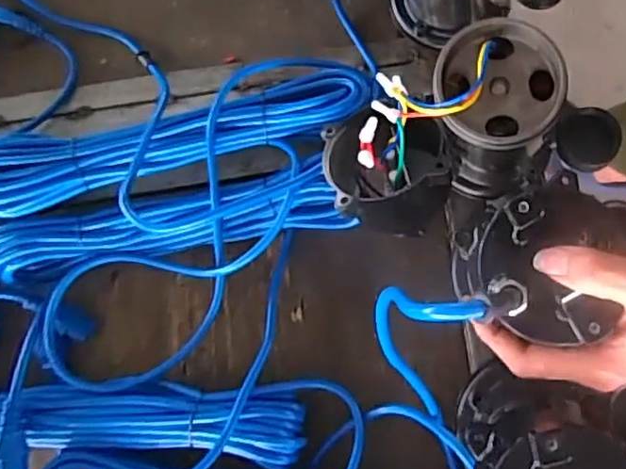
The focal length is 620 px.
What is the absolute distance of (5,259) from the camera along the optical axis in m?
0.611

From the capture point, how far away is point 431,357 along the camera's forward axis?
1.832 ft

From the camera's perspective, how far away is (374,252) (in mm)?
592

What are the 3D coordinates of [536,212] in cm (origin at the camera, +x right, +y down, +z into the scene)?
(12.1, -1.2, 31.8)

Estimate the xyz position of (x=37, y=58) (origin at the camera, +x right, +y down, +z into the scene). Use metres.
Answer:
(-0.280, -0.190, 0.700)

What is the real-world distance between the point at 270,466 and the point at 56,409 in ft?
0.622

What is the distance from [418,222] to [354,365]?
6.77 inches

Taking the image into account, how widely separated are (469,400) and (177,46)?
0.450 metres

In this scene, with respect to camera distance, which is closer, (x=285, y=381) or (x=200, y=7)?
(x=285, y=381)

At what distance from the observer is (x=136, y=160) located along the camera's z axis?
1.920ft

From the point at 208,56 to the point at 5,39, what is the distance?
22.4 centimetres

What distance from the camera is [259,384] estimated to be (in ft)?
1.866

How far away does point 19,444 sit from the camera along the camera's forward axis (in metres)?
0.583

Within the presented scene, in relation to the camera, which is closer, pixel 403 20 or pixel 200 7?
pixel 403 20

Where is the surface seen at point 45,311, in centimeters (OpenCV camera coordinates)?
(-22.6, 6.0, 62.4)

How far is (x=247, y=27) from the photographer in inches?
25.40

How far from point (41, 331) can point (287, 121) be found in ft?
0.921

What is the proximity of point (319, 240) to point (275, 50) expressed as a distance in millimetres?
202

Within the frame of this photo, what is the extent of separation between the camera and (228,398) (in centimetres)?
56.9

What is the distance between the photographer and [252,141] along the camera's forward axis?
1.910ft
